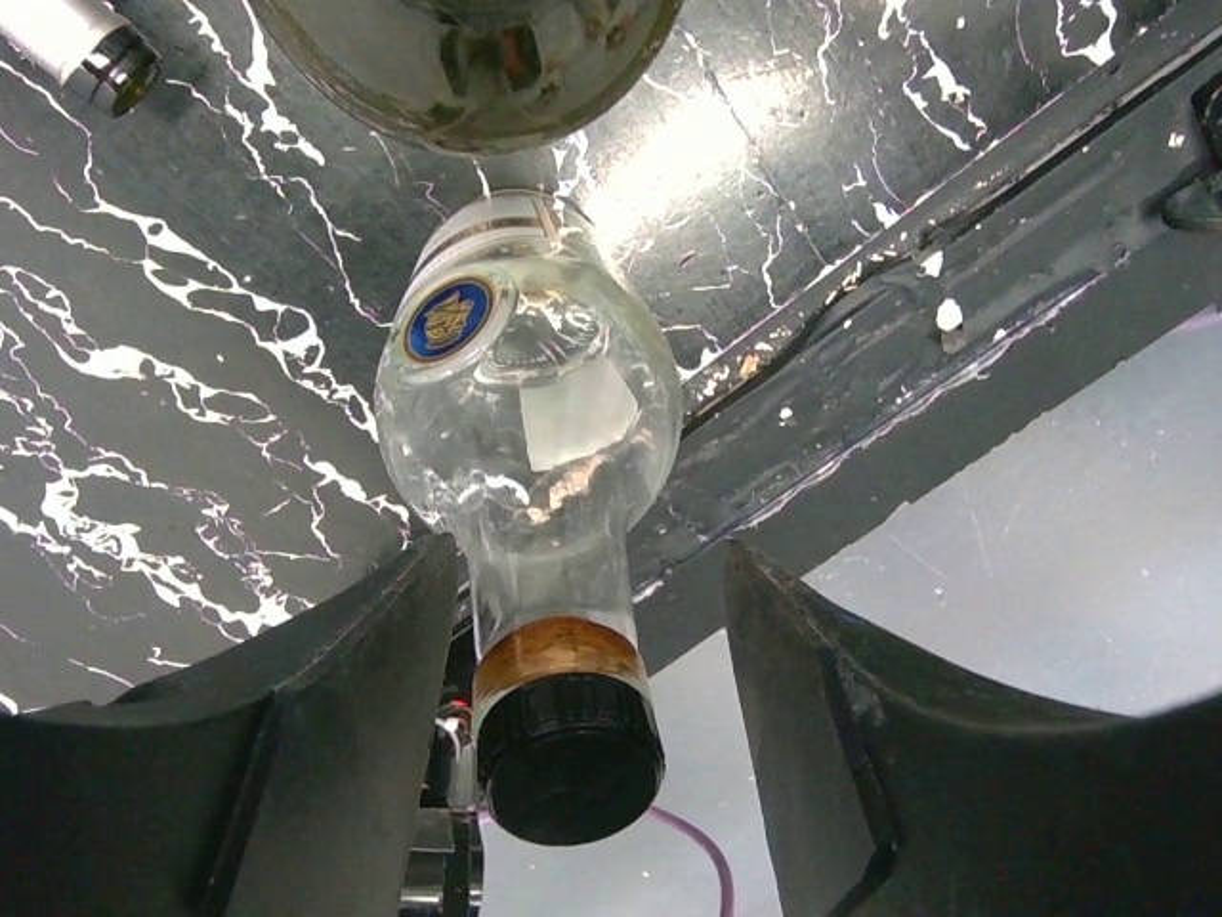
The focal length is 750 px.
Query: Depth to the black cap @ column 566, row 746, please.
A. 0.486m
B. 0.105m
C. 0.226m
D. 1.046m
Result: B
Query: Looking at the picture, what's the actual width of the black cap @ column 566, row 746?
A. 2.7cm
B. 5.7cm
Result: A
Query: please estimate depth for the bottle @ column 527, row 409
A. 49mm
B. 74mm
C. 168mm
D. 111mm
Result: C
